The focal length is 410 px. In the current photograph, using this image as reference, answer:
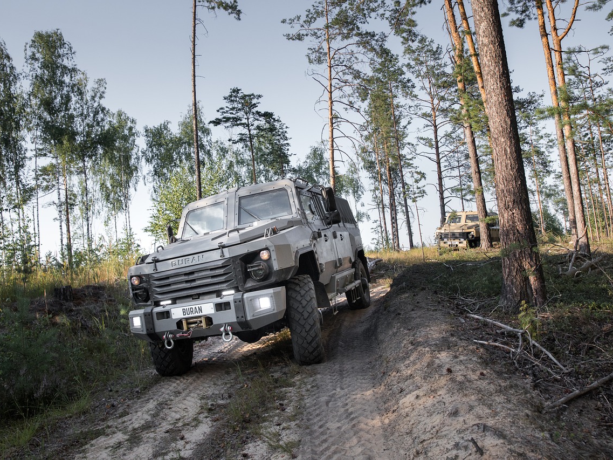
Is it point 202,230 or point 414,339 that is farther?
point 202,230

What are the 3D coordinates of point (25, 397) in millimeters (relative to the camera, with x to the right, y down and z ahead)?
(-3173, 1888, 4523)

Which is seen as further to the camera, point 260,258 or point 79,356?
point 79,356

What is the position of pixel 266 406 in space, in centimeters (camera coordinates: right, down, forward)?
(-39, 169, 389)

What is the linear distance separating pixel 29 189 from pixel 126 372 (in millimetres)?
24624

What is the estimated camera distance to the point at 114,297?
28.4ft

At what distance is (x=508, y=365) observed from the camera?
3604mm

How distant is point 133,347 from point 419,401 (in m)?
5.08

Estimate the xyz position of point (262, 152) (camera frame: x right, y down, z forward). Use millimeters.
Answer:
(-3808, -6653, 34909)

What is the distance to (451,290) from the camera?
7.12 m

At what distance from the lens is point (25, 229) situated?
9.75 metres

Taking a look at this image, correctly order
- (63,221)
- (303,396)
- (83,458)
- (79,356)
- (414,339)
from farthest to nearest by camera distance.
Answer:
(63,221)
(79,356)
(414,339)
(303,396)
(83,458)

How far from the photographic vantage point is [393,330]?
5562 millimetres

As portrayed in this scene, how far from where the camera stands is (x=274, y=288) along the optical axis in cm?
434

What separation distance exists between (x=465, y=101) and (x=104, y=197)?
2988 centimetres

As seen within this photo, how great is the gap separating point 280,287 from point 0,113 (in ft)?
84.9

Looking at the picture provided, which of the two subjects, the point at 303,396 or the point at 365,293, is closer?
the point at 303,396

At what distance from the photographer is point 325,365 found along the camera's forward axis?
4.87 metres

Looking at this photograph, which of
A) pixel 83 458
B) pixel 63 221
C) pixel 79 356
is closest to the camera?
pixel 83 458

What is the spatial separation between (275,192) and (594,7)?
1171cm

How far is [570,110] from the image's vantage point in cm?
511

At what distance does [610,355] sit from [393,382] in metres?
1.74

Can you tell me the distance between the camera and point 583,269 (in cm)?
689
